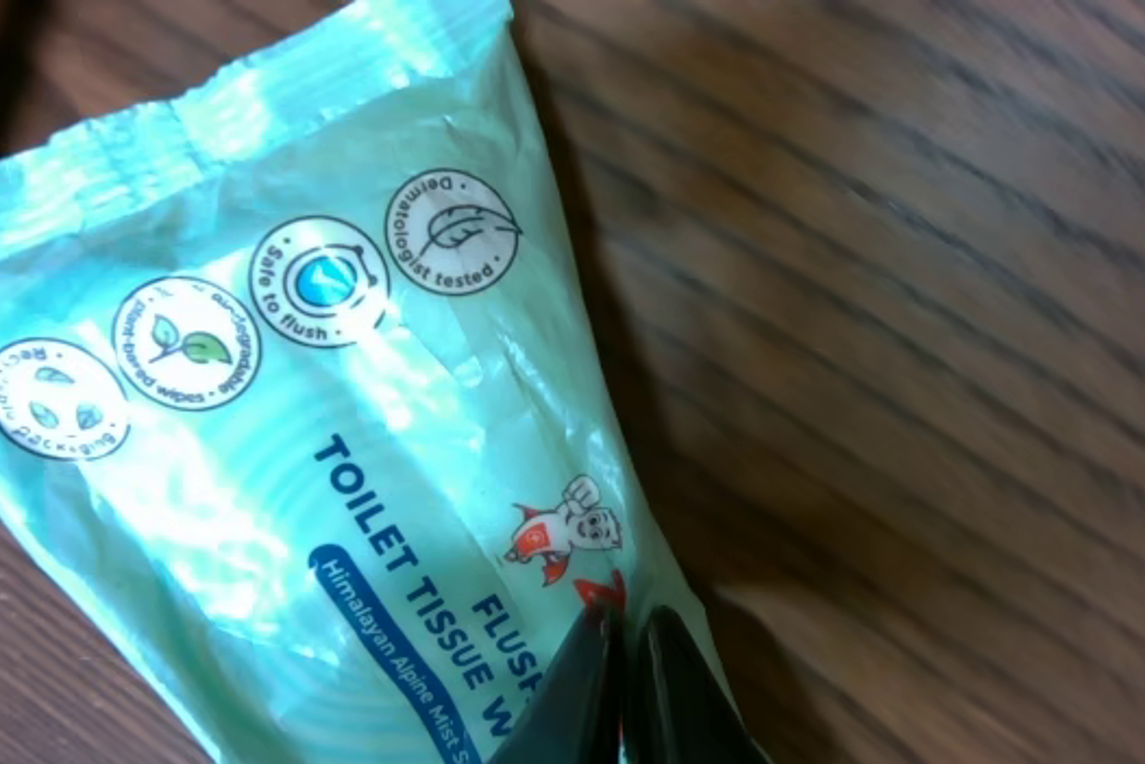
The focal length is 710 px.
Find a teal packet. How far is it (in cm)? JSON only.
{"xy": [279, 434], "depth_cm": 9.1}
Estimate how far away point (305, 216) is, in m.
0.09
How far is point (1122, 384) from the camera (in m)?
0.09
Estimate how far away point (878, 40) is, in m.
0.09
